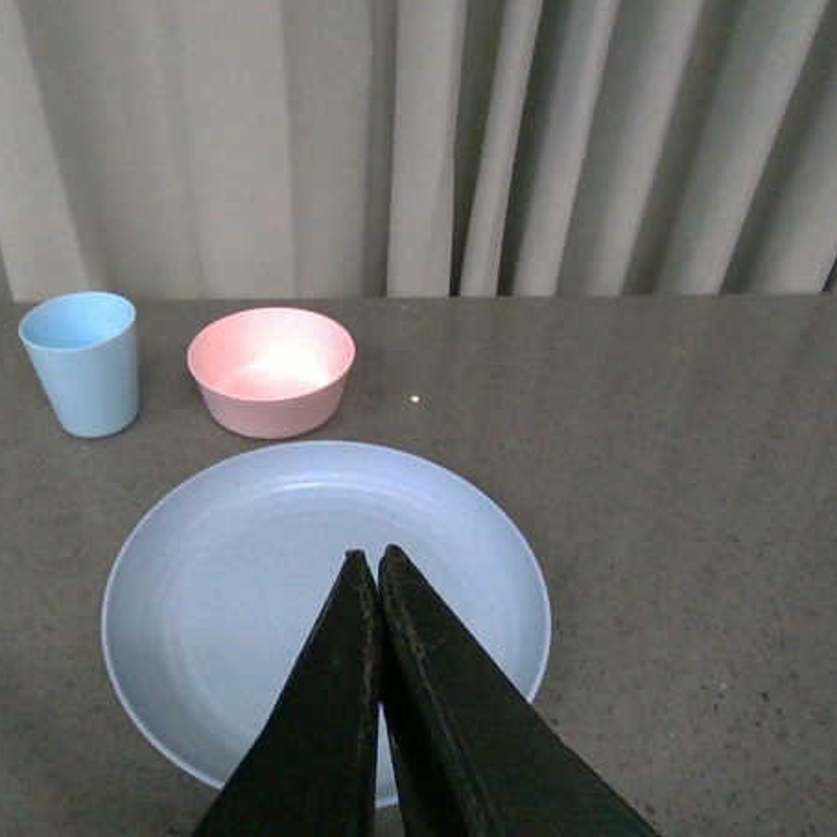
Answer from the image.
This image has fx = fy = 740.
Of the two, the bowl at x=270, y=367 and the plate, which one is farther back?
The bowl
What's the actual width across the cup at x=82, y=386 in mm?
65 mm
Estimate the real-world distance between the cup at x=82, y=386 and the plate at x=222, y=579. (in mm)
165 mm
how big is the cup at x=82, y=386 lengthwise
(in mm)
100 mm
